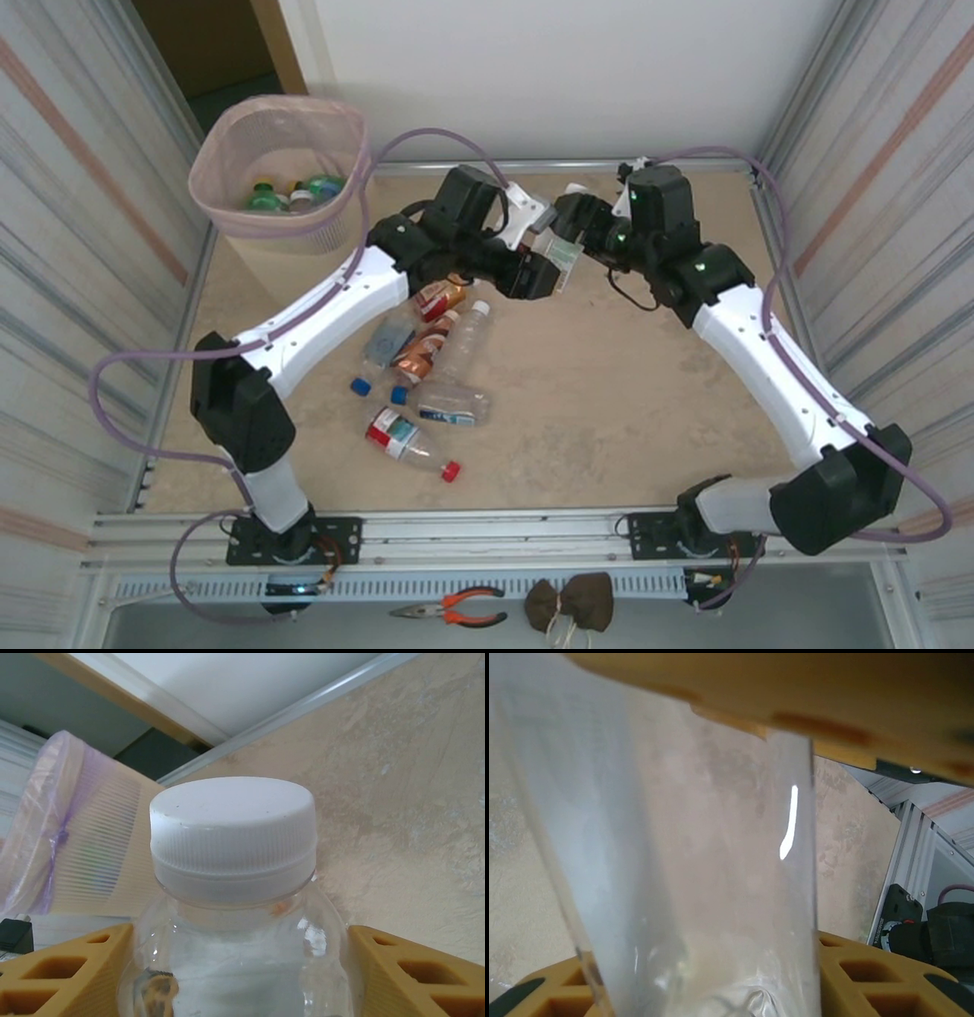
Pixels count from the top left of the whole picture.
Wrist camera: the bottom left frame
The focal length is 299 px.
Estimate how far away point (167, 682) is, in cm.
61.3
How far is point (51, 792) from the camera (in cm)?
33.5
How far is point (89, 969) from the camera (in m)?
0.07
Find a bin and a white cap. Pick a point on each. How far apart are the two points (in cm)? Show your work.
Bin: at (76, 858), depth ~ 35.0 cm
White cap: at (231, 831), depth ~ 7.1 cm
Gap in the image plane ~ 19.4 cm
Depth gap = 35.0 - 7.1 = 27.9 cm
Straight-line distance = sqrt(gap in the image plane**2 + depth gap**2) = sqrt(19.4**2 + 27.9**2) = 34.0 cm
